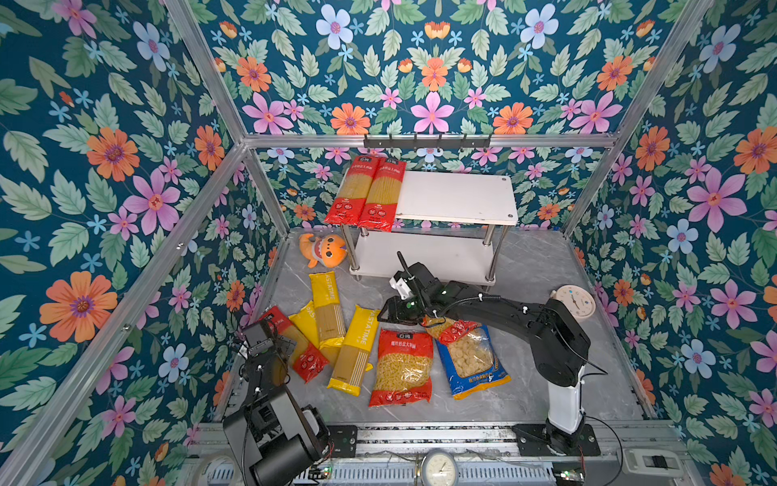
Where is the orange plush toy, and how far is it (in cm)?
(330, 250), 105.2 cm
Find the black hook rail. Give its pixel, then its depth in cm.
(390, 143), 93.9 cm
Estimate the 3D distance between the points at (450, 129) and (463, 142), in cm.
6.3
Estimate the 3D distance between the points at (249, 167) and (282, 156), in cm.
11.9
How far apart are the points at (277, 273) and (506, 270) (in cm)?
85.9
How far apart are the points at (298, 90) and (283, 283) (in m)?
0.637
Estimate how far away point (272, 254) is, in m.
1.202
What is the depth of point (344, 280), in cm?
108.8
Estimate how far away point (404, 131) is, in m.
0.943
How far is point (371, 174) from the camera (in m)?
0.868
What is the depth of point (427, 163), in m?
1.032
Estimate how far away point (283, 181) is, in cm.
108.0
